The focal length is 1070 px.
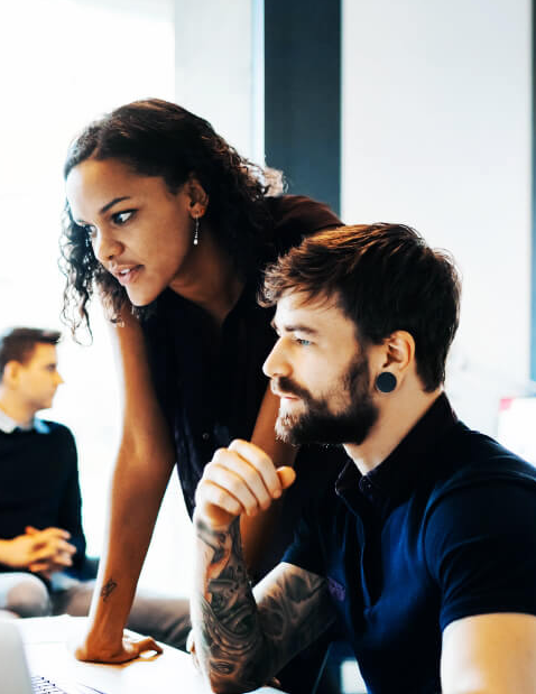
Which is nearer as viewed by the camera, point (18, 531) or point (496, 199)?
point (18, 531)

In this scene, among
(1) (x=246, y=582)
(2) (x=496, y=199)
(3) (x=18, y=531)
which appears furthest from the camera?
(2) (x=496, y=199)

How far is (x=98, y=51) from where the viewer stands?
3560 millimetres

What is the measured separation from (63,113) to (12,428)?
1064 millimetres

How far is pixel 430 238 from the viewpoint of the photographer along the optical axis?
3782mm

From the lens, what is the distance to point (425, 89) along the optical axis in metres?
3.79

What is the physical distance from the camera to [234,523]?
4.15 feet

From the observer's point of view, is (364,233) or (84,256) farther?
(84,256)

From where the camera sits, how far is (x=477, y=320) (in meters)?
3.86

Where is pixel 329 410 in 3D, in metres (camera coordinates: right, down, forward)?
(0.07, 0.07, 1.25)

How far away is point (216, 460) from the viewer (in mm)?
1194

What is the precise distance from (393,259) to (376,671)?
1.57 feet

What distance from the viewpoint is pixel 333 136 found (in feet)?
11.9

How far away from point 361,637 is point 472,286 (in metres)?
2.78

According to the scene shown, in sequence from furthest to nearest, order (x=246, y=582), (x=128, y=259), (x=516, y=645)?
(x=128, y=259)
(x=246, y=582)
(x=516, y=645)

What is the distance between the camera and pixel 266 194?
1811 mm

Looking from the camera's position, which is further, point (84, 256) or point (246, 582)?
point (84, 256)

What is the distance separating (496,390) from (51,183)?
1.70m

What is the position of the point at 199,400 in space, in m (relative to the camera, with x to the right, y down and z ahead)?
(-0.11, 0.09, 1.70)

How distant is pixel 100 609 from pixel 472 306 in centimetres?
267

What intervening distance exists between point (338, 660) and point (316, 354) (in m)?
1.39

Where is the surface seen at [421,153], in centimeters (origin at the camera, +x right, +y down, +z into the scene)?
(53, -67, 376)

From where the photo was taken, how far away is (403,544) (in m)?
1.13
